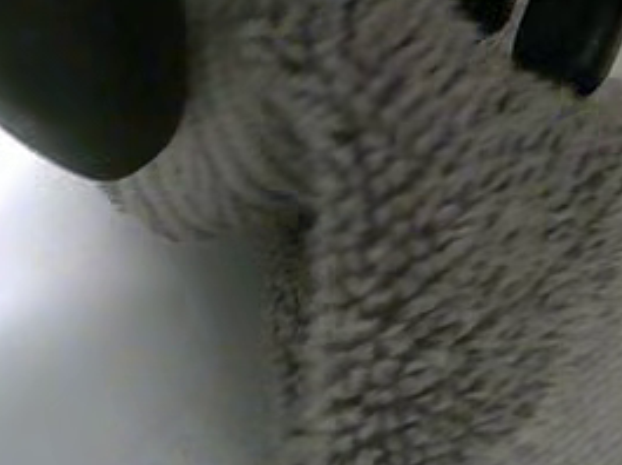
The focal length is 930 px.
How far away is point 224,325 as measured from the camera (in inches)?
5.61

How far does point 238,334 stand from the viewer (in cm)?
14.2

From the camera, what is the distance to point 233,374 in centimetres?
13.9

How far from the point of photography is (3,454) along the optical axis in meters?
0.13

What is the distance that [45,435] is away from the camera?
0.13 metres

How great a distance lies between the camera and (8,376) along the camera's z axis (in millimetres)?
132

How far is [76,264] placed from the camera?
5.59 inches

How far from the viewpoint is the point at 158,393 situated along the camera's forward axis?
0.14m

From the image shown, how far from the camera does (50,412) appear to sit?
0.428 feet
